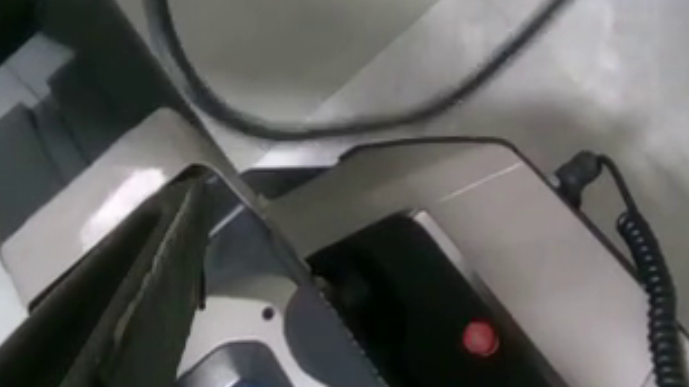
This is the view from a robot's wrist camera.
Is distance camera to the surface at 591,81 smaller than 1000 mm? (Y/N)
Y

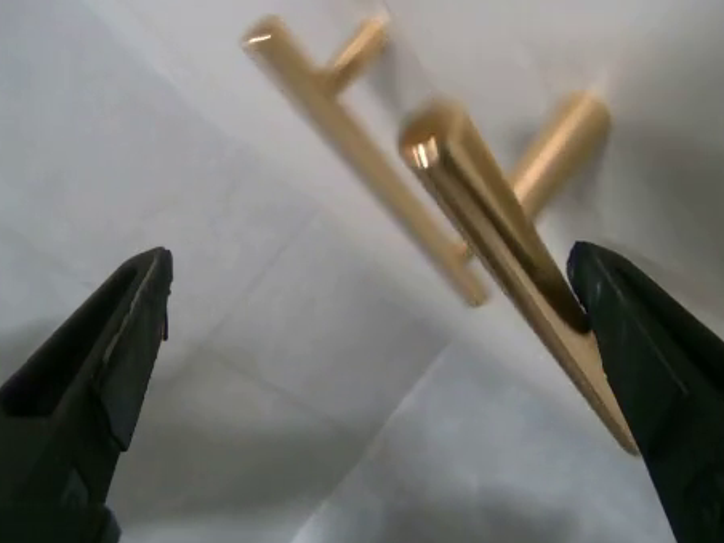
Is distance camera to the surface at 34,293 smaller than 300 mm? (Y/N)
N

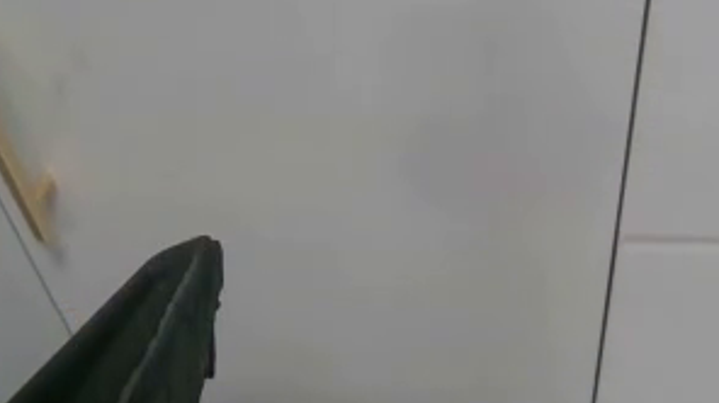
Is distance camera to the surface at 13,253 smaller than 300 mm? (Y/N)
N

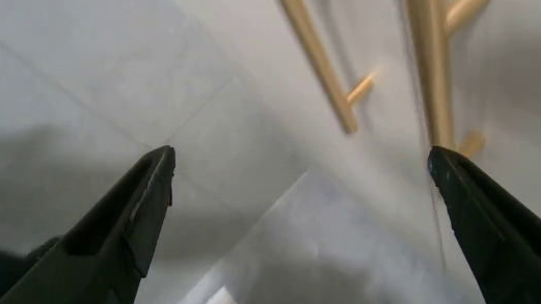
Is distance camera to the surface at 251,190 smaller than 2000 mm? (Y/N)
Y

